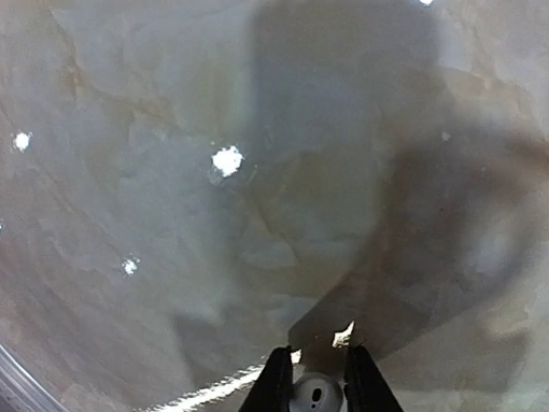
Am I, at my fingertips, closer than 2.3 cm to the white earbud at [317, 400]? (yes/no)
yes
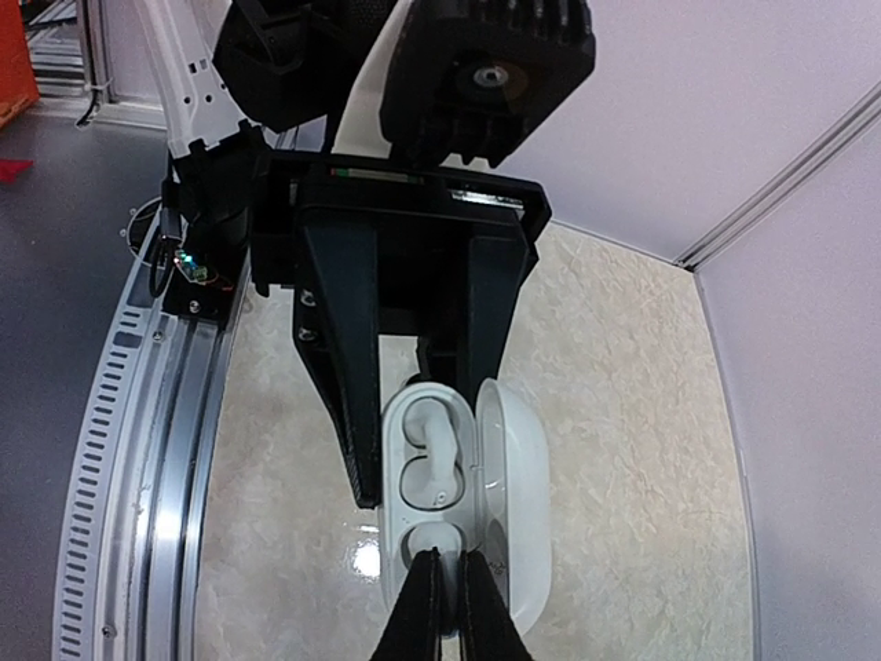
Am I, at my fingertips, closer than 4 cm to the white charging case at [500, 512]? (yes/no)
yes
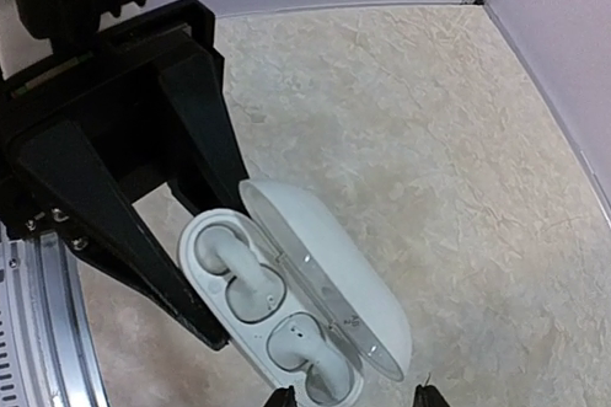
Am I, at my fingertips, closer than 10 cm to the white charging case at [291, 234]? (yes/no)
yes
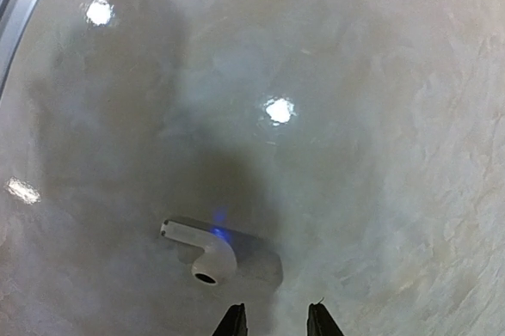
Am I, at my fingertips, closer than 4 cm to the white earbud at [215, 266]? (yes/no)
yes
